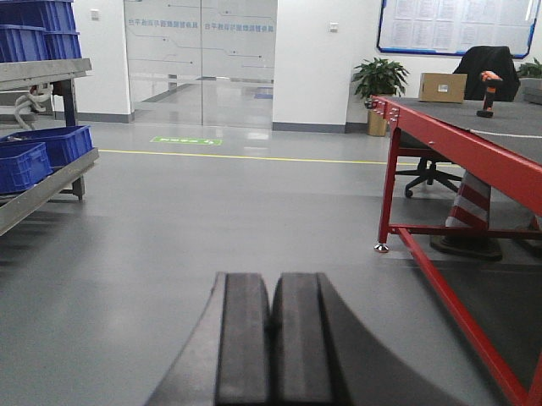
Query: The surface at <41, 273> is less than 4 m from camera, true?
Result: Yes
Query: The surface at <400, 342> is less than 2.1 m from camera, true?
Result: Yes
Query: The surface at <78, 348> is less than 0.7 m from camera, true?
Result: No
Query: The surface at <34, 161> is less than 4.1 m from camera, true?
Result: Yes
Query: The surface at <121, 352> is less than 3.3 m from camera, true?
Result: Yes
Query: The surface at <311, 316> is less than 0.23 m from camera, true?
Result: Yes
Query: how far away is the surface at <69, 61> from the camera in this shot
Roughly is fine.
Result: 2.2 m
